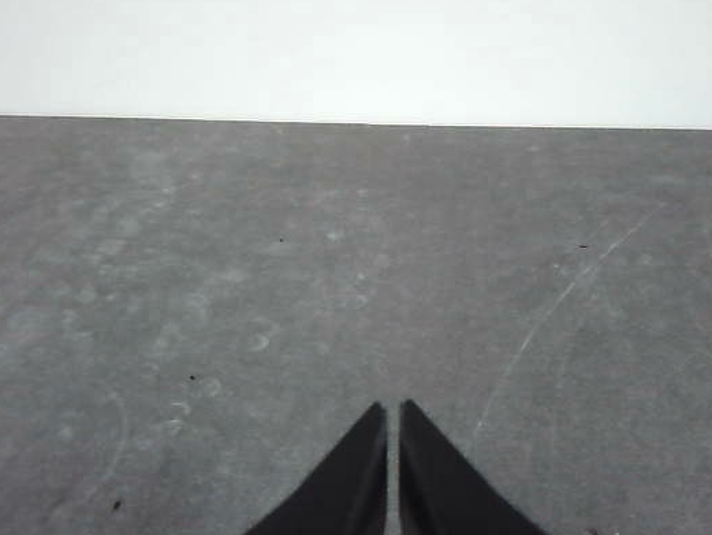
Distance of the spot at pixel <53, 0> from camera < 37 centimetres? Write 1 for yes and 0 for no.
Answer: 0
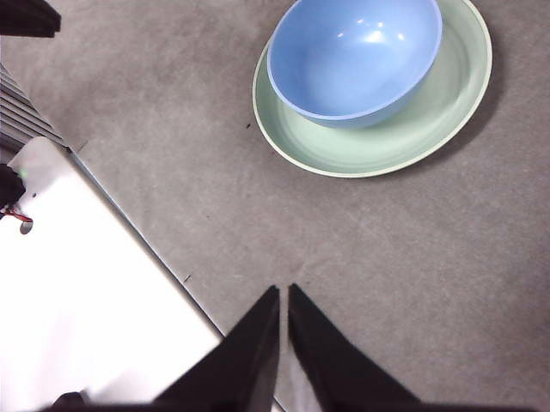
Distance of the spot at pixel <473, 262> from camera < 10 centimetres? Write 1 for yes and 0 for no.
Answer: 0
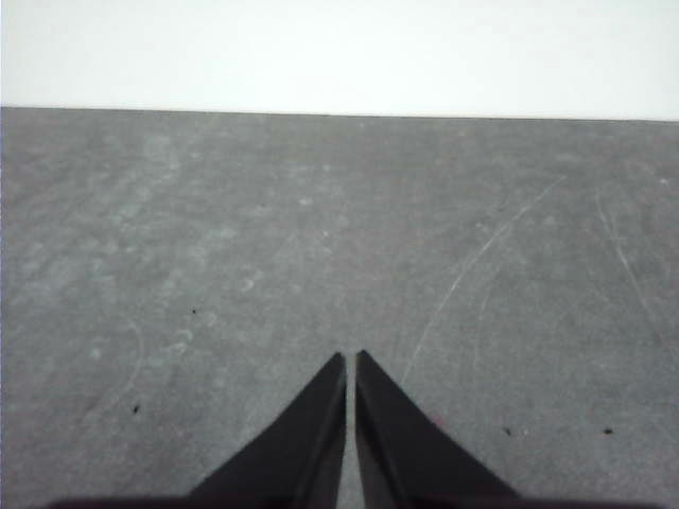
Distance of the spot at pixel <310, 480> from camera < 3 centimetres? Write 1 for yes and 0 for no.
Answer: 0
